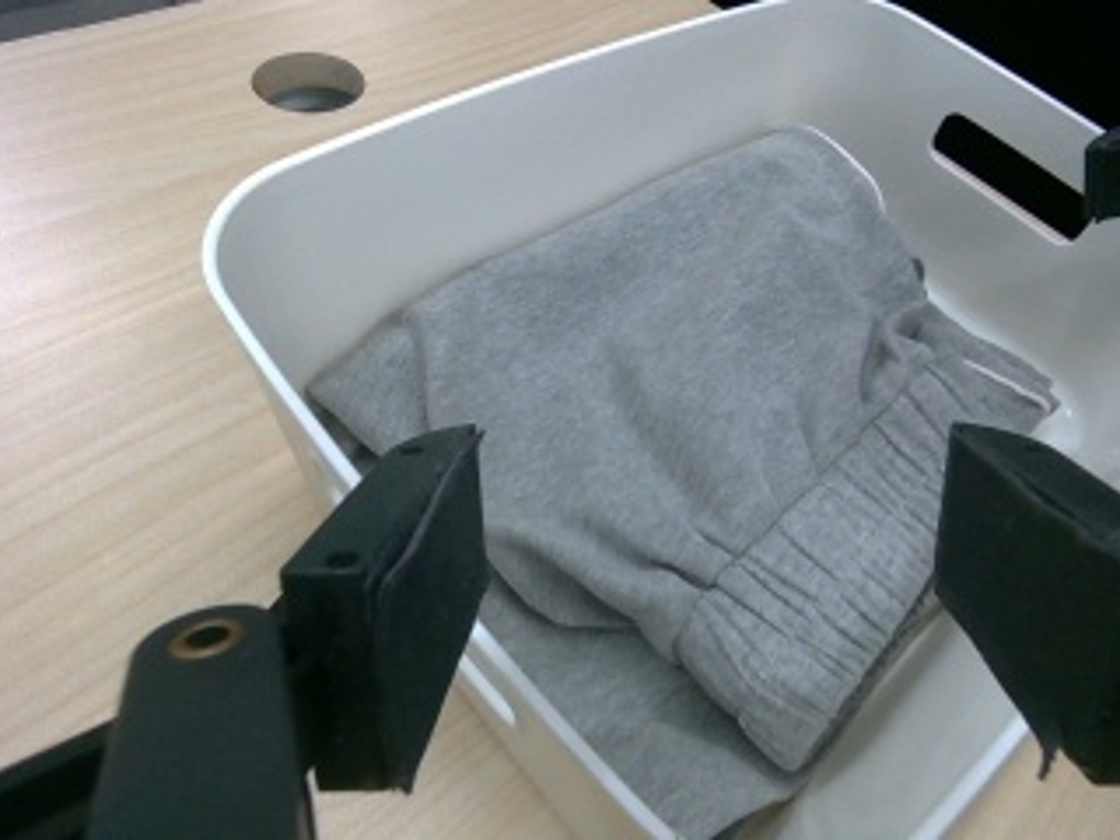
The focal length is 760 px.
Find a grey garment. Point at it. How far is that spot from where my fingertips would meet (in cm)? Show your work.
Where the fingertips would meet: at (719, 470), depth: about 11.4 cm
Grey garment: at (701, 358), depth: about 23.7 cm
Forward = object depth - fingertip depth = 23.7 - 11.4 = 12.3 cm
Right of the fingertips: about 0.5 cm
Down from the fingertips: about -2.7 cm
Distance = sqrt(forward^2 + right^2 + down^2) = sqrt(12.3^2 + 0.5^2 + (-2.7)^2) = 12.6 cm
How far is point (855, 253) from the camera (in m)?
0.28
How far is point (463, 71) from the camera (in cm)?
38.7
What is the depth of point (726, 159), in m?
0.30
